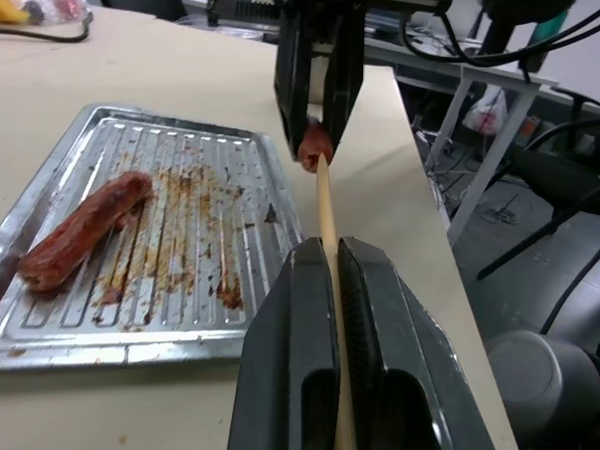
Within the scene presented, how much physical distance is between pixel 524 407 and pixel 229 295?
0.929 ft

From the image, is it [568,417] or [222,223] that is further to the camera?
[568,417]

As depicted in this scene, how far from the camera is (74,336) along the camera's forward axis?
14.7cm

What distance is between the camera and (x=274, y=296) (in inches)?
2.89

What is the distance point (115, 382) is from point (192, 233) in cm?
9.3

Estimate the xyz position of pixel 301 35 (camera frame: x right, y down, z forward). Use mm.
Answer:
(1, -83, 171)

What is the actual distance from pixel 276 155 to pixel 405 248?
0.404ft

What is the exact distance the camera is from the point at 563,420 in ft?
0.987

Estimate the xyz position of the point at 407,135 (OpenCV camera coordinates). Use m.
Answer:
(0.119, -0.099, 0.436)

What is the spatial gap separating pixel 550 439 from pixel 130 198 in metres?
0.356

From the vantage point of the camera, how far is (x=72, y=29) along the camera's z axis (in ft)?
1.785

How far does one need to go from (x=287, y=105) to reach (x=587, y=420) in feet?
1.106

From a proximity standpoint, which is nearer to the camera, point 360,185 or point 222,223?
point 222,223

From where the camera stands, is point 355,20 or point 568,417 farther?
point 568,417

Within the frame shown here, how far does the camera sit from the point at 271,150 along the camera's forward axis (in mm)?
309

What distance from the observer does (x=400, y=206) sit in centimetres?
28.9

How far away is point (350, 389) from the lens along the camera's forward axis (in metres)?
0.069

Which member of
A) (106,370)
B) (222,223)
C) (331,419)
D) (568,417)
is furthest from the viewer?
(568,417)

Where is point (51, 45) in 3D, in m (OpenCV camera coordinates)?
(-0.297, -0.215, 0.467)

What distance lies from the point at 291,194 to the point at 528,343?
0.262 metres

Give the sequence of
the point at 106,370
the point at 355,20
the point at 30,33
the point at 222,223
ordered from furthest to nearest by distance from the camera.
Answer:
the point at 30,33, the point at 222,223, the point at 355,20, the point at 106,370

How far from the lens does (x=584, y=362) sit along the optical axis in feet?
1.066

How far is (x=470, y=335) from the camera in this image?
0.192m
